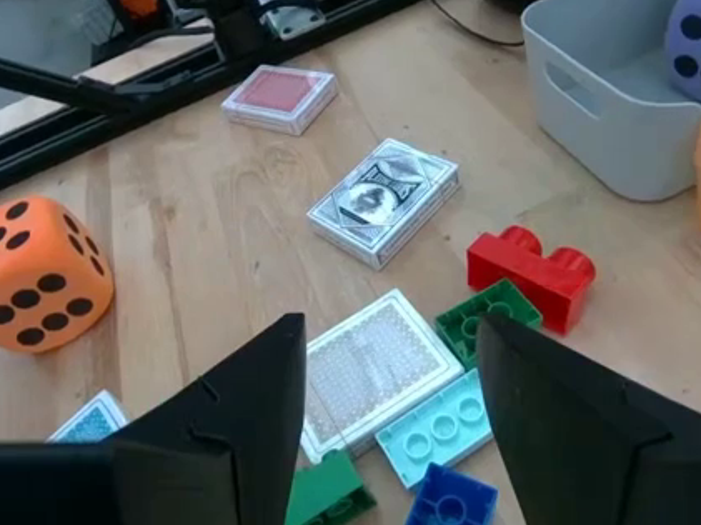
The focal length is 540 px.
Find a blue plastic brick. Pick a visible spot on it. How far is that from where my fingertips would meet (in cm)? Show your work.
Where the fingertips would meet: at (391, 333), depth ≈ 10.9 cm
Blue plastic brick: at (442, 430), depth ≈ 26.4 cm
Ahead = object depth − fingertip depth = 26.4 − 10.9 = 15.5 cm
Right of the fingertips ≈ 4.0 cm
Down from the fingertips ≈ 7.5 cm
Total distance = √(ahead² + right² + down²) = √(15.5² + 4.0² + 7.5²) = 17.7 cm
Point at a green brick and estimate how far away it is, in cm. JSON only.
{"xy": [500, 299], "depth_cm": 29.9}
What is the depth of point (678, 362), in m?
0.265
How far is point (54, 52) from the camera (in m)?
2.776
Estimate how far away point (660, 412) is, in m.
0.064
